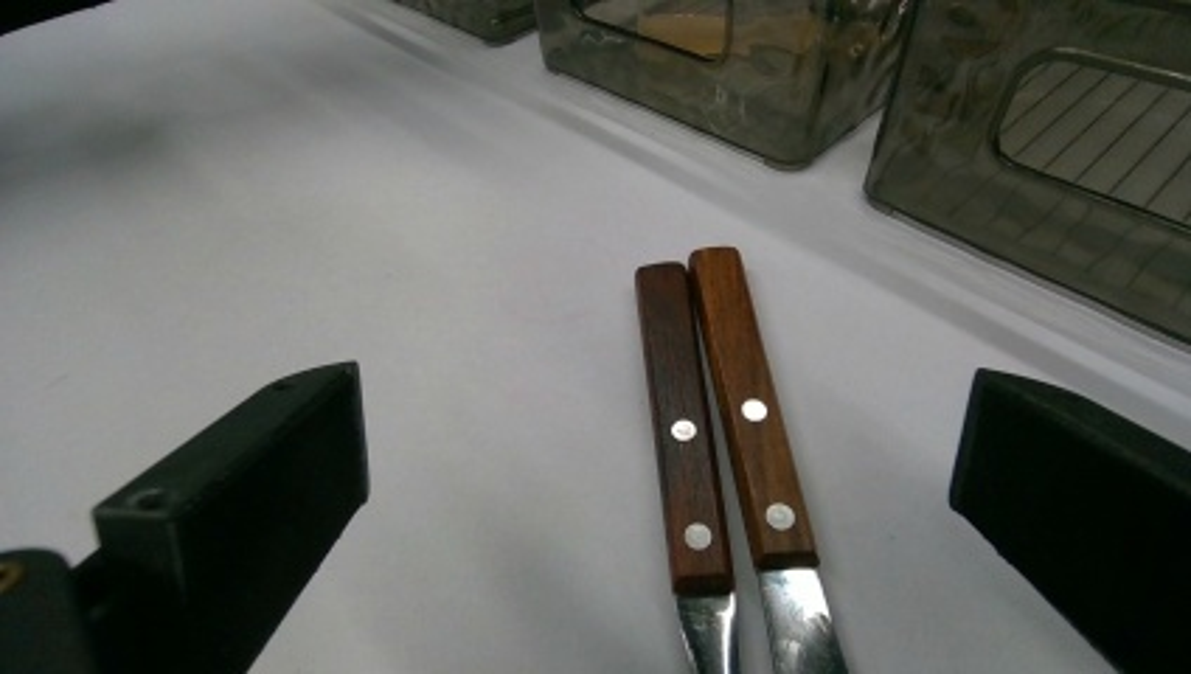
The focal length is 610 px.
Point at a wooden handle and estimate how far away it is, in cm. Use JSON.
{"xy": [692, 501], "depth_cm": 13.4}
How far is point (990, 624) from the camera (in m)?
0.120
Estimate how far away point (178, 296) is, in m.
0.215
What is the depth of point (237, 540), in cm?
6.3
